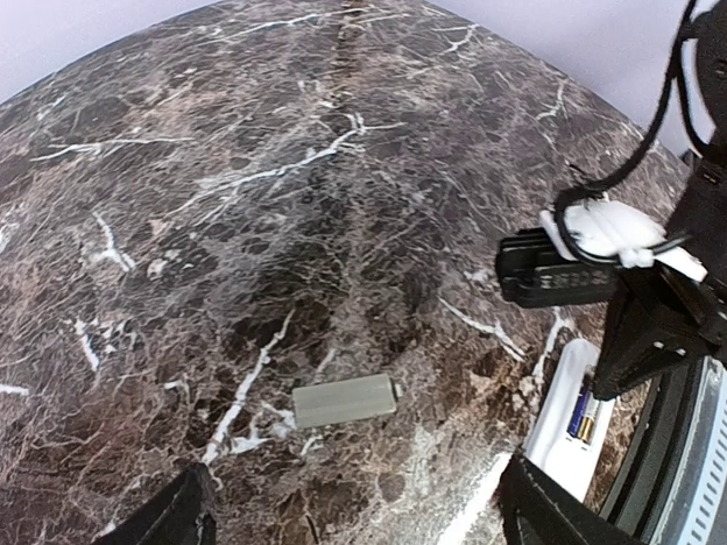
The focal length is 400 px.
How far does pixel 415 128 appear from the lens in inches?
14.22

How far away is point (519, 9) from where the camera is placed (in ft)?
1.832

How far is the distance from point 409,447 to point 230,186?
8.77 inches

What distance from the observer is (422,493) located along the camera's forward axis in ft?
0.646

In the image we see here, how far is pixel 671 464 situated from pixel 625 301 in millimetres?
171

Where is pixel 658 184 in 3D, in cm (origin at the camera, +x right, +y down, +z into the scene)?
(37.5, -11.1, 40.3)

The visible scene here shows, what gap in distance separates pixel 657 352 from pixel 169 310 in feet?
0.972

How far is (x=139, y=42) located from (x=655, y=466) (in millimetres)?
696

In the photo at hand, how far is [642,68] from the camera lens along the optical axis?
1.559ft

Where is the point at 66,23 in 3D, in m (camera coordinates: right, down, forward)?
(-0.384, -0.327, 0.348)

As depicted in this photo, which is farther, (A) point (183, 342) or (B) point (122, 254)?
(B) point (122, 254)

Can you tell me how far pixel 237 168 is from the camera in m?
0.301

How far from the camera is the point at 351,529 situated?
0.181 meters

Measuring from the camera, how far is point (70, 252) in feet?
0.779

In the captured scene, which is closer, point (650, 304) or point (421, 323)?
point (650, 304)

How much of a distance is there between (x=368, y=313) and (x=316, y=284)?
0.127 feet

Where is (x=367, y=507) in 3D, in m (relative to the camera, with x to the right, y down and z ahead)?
(0.003, 0.126, 0.189)

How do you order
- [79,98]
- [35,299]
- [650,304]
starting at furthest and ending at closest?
[79,98], [35,299], [650,304]

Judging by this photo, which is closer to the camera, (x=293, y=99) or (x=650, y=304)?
(x=650, y=304)

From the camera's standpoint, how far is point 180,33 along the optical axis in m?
0.421

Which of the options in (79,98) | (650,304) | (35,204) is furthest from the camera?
(79,98)

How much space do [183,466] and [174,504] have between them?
141 millimetres

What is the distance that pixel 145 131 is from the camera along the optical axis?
312 millimetres
